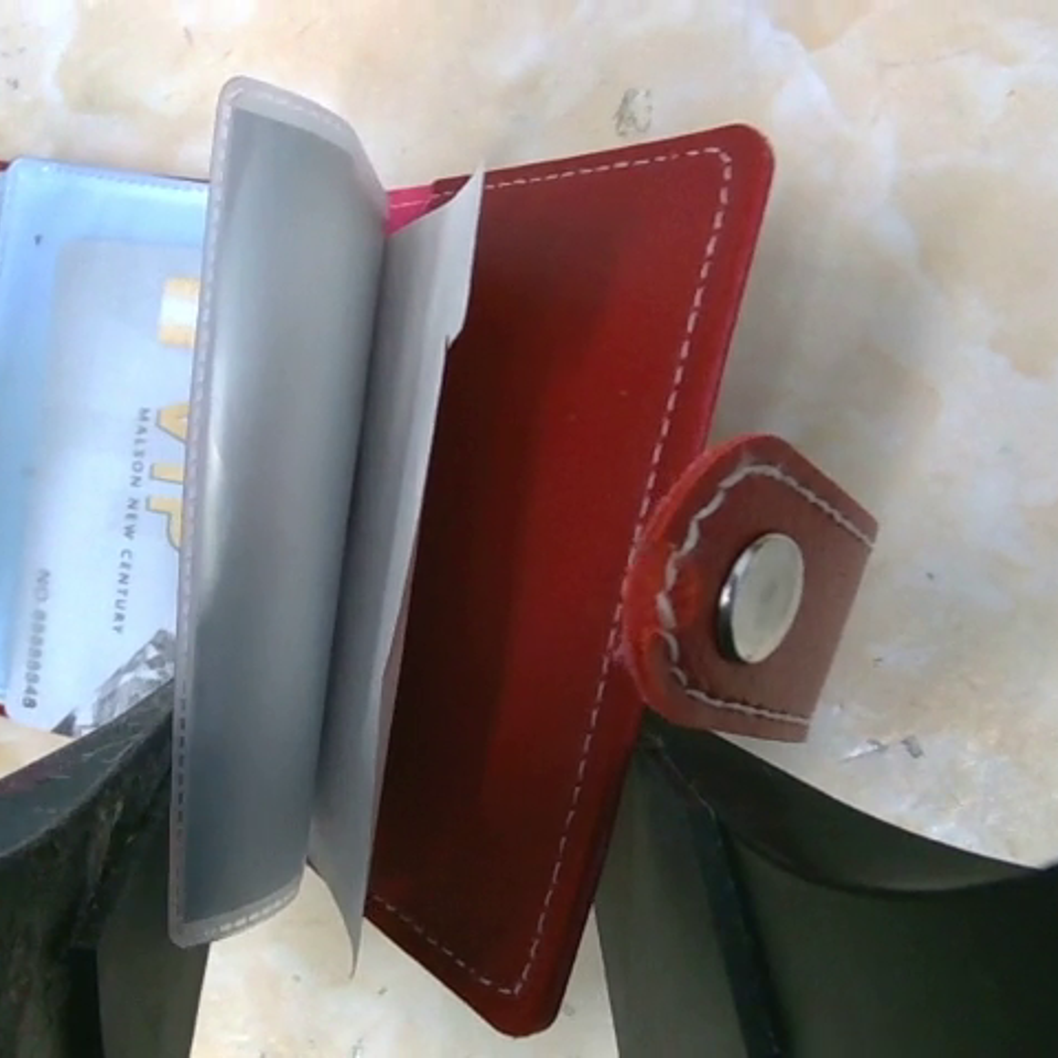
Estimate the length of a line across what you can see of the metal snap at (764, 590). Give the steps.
Actual span: about 1.4 cm
Edges: (732, 655), (790, 538)
Span in pixels = sqrt((790 - 732)^2 + (655 - 538)^2) = 131 px
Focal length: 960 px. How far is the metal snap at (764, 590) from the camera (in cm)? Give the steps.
Distance = focal length * actual span / span in pixels = 960 * 1.4 / 131 = 10.3 cm
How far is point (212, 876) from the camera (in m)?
0.11
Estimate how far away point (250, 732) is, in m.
0.11
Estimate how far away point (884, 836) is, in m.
0.08
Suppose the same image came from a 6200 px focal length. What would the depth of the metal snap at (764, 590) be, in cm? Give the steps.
Distance = focal length * actual span / span in pixels = 6200 * 1.4 / 131 = 66.3 cm
